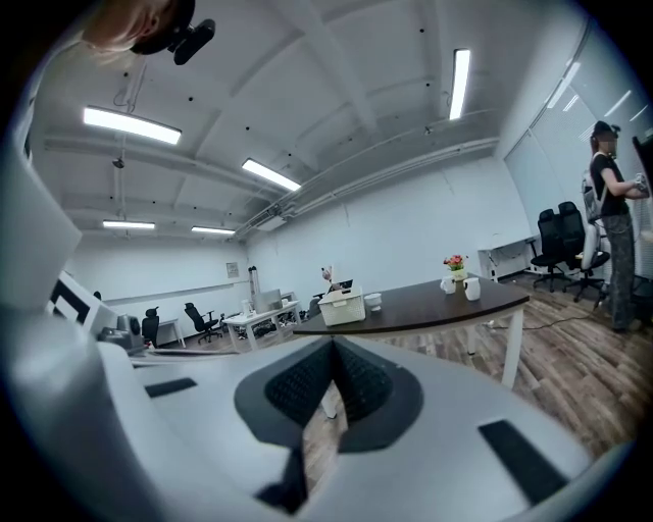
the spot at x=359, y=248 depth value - 356.9 cm
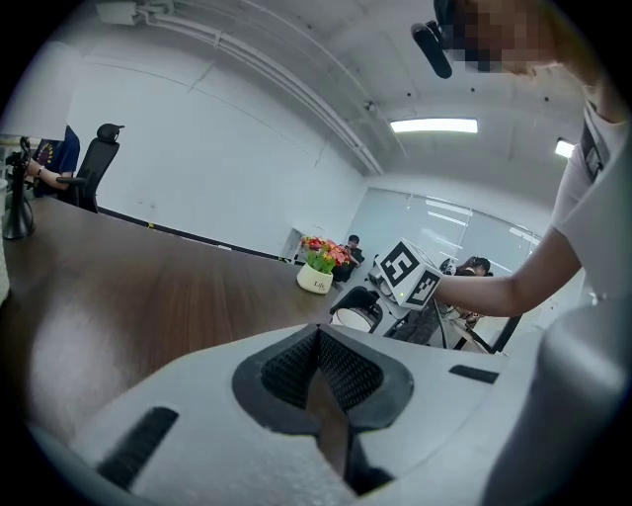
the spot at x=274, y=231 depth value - 268.3 cm
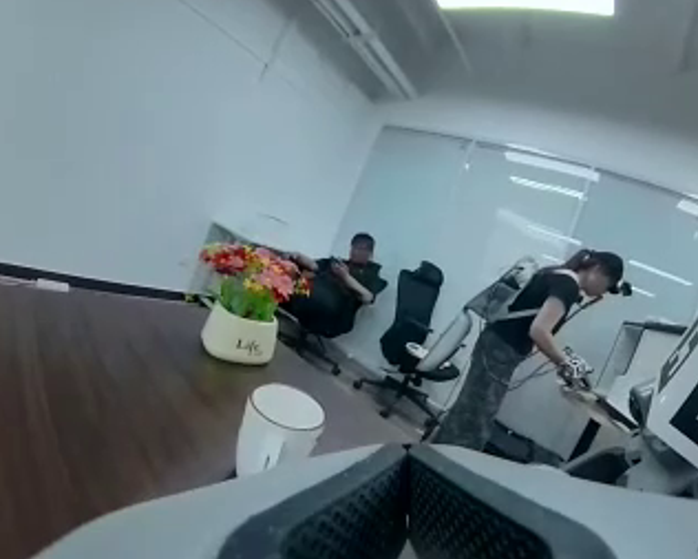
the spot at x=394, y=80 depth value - 299.8 cm
